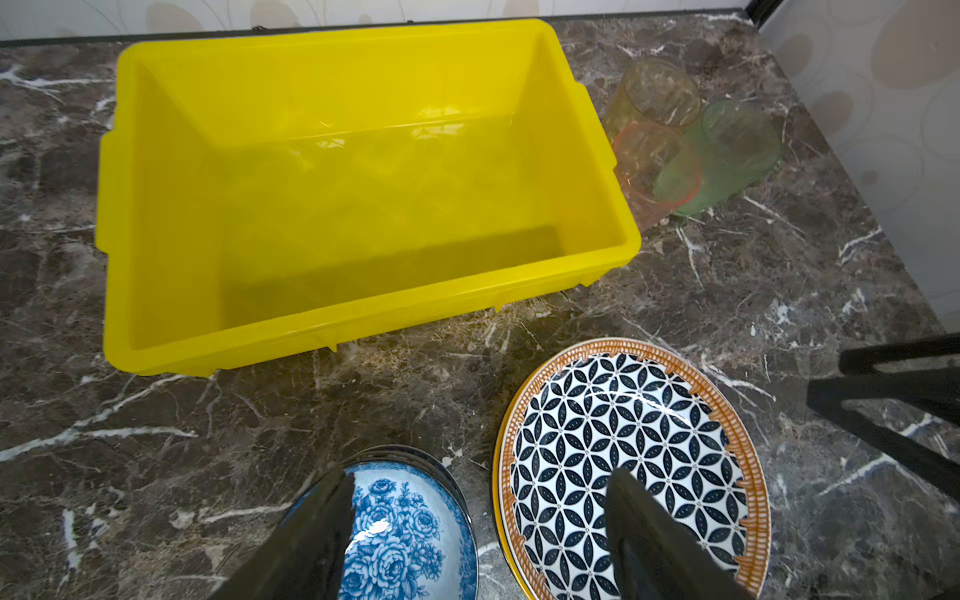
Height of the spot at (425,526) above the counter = 5 centimetres.
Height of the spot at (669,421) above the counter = 3 centimetres.
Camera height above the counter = 32 centimetres.
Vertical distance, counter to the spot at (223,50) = 10 centimetres.
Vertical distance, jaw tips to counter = 21 centimetres.
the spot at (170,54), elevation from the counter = 9 centimetres.
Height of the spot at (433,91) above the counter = 5 centimetres.
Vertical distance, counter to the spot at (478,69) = 7 centimetres.
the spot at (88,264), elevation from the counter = 0 centimetres.
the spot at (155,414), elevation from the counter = 0 centimetres.
